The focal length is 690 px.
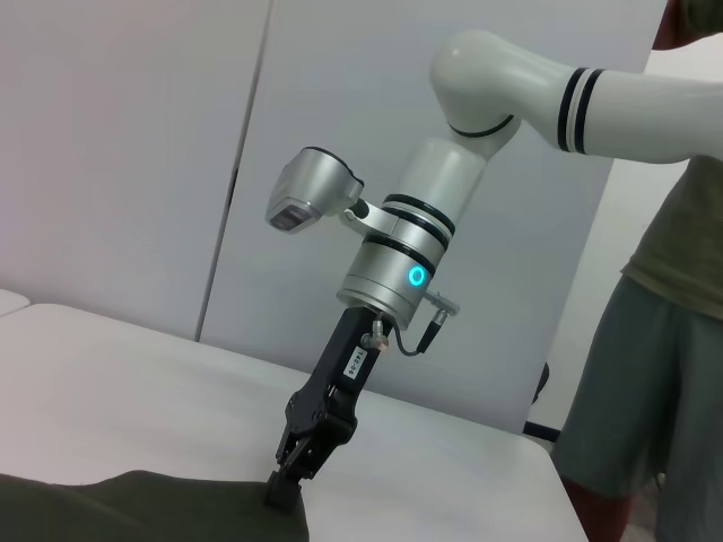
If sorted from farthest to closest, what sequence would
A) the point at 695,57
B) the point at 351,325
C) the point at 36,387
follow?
the point at 695,57 → the point at 36,387 → the point at 351,325

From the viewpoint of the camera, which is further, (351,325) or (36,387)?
(36,387)

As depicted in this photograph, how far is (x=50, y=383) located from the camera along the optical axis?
1.950ft

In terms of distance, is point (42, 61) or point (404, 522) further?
point (42, 61)

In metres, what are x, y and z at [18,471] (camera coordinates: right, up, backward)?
(-0.221, -0.130, -0.459)

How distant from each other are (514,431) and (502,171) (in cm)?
30.0

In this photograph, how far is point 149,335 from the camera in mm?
768

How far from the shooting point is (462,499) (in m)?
0.587

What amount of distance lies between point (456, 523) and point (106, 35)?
1.978ft

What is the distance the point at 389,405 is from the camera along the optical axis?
29.62 inches

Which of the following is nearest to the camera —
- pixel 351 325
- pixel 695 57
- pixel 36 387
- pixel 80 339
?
pixel 351 325

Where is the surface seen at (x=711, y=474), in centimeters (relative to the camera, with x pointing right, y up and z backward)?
(41.1, -23.0, -80.0)

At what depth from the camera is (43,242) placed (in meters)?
0.792

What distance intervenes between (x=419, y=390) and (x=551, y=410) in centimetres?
184.6

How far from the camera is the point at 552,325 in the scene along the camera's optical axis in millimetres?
775

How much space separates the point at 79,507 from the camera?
0.420 m

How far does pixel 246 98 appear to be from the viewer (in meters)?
0.745

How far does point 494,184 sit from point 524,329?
0.167 meters

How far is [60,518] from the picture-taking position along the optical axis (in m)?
0.405

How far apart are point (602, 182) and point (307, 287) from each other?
342 millimetres

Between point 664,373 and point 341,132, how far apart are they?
20.41 inches

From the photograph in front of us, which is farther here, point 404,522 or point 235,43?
point 235,43

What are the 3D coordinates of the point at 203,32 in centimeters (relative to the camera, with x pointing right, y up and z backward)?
(-15.9, 25.9, -73.5)
